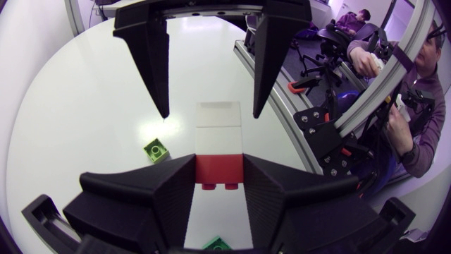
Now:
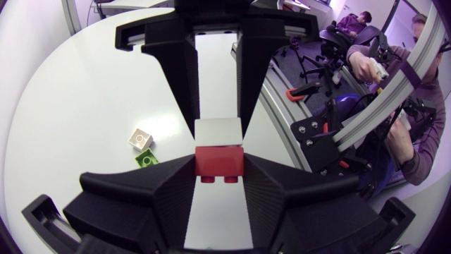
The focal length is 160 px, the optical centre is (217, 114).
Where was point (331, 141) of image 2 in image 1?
[333, 128]
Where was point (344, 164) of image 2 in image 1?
[347, 151]
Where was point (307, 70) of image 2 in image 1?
[308, 69]
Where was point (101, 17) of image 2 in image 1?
[103, 19]
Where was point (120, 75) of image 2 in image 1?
[126, 72]
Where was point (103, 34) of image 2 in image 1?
[104, 35]
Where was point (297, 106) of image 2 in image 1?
[299, 97]
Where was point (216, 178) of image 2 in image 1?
hidden
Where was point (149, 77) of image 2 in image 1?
hidden
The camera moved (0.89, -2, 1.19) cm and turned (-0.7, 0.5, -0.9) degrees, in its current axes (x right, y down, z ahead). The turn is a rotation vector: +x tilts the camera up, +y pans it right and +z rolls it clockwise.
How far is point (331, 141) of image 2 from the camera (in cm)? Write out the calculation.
Same point in image 1: (333, 128)
Lens distortion: too large to triangulate
Estimated depth ≈ 20.2 cm
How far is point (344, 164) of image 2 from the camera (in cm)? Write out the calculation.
Same point in image 1: (347, 151)
Lens distortion: too large to triangulate
Estimated depth ≈ 22.3 cm
